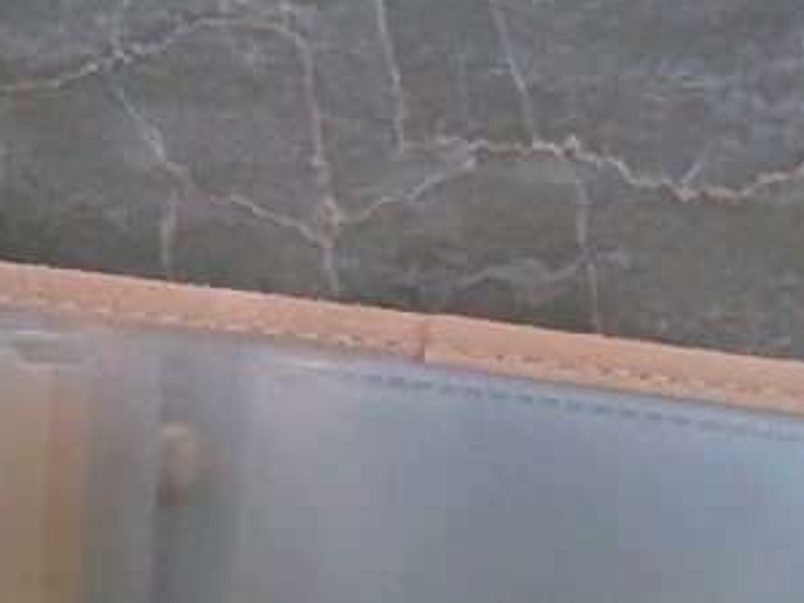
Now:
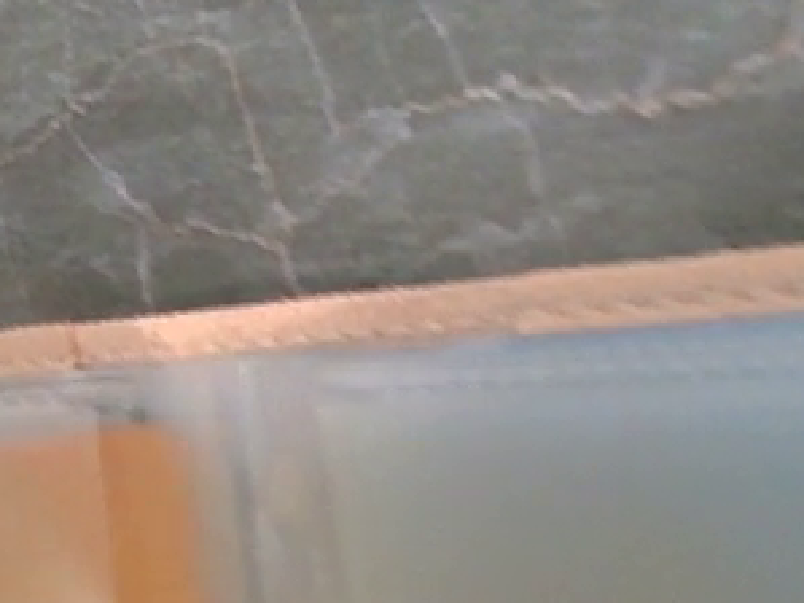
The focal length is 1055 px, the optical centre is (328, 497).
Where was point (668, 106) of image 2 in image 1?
[701, 195]
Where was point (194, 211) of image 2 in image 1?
[238, 187]
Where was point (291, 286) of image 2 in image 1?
[329, 279]
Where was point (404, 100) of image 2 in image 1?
[474, 135]
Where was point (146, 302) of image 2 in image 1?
[163, 266]
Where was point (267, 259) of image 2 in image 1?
[308, 249]
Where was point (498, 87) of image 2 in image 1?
[563, 145]
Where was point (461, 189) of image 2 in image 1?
[512, 224]
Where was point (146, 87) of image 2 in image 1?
[208, 56]
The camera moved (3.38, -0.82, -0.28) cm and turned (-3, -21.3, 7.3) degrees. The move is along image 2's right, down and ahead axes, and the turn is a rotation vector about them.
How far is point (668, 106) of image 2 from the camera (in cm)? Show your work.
Same point in image 1: (701, 195)
Lens distortion: small
With the camera's turn undone = (701, 195) rotated by (3, 21.3, -7.3) degrees = (1189, -33)
Parallax in x = 1189 − 668 = 521 px
Pixels from centre = 1189 − 328 = 861 px
Depth = (focal length × move right − pixels from centre × move ahead) / parallax = (1055 × 3.38 − 861 × (-0.28)) / 521 = (3565.9 − (-241.08)) / 521 = 3806.98 / 521 = 7.3 cm
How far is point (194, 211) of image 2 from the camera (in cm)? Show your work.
Same point in image 1: (238, 187)
Lens distortion: small
With the camera's turn undone = (238, 187) rotated by (3, 21.3, -7.3) degrees = (594, 103)
Parallax in x = 594 − 194 = 400 px
Pixels from centre = 594 − 328 = 266 px
Depth = (focal length × move right − pixels from centre × move ahead) / parallax = (1055 × 3.38 − 266 × (-0.28)) / 400 = (3565.9 − (-74.48)) / 400 = 3640.38 / 400 = 9.1 cm
